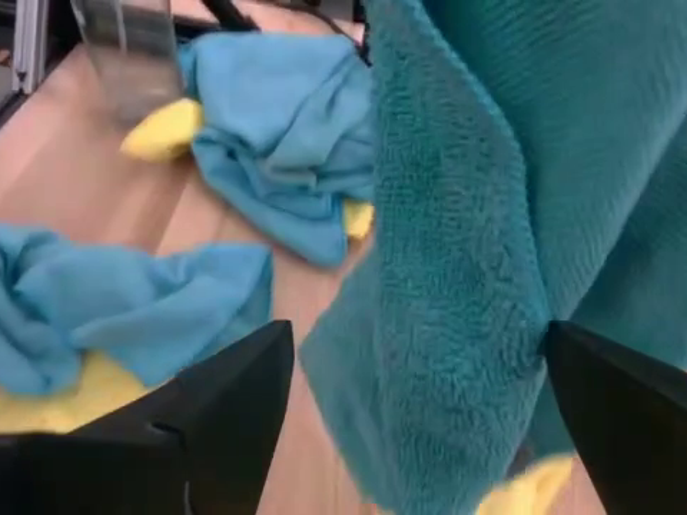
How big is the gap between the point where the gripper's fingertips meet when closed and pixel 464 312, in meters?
0.01

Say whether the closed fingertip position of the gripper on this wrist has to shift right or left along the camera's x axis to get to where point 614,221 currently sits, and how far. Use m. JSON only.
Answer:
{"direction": "right", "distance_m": 0.040}

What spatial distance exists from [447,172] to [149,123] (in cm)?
40.7

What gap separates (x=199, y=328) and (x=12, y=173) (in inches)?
9.86

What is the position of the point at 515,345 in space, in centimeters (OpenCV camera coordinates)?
(4.1, 2.1, 10.8)

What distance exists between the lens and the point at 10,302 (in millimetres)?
294

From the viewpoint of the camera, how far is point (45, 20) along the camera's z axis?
0.51m

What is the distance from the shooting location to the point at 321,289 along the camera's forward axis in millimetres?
401

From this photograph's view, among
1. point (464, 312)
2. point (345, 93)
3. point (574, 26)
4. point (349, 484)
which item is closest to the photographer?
point (574, 26)

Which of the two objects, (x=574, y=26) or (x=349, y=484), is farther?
(x=349, y=484)

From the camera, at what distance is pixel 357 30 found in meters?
0.61

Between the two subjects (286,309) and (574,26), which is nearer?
(574,26)

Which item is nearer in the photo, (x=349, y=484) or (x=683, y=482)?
(x=683, y=482)

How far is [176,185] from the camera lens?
0.45 m

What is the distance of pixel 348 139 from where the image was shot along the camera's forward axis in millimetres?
433

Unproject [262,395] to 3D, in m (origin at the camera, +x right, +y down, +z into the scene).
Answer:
(-0.015, 0.025, 0.086)

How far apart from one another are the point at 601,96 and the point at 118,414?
10.2cm

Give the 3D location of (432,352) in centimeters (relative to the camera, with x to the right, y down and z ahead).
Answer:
(2.3, 2.4, 11.7)

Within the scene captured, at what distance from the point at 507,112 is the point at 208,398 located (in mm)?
83

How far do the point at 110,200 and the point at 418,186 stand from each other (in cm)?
39.3

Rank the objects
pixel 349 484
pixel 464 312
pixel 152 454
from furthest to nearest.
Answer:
pixel 349 484 > pixel 464 312 > pixel 152 454

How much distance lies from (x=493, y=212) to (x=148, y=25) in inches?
16.84

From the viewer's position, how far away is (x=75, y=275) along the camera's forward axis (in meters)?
0.31

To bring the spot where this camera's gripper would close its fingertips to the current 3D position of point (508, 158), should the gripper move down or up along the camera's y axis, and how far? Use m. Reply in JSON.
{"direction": "up", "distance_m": 0.040}

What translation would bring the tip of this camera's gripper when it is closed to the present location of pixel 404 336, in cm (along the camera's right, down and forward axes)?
(-0.3, 0.2, 1.3)

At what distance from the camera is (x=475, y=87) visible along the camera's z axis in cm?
9.4

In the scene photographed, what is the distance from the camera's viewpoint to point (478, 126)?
0.316 feet
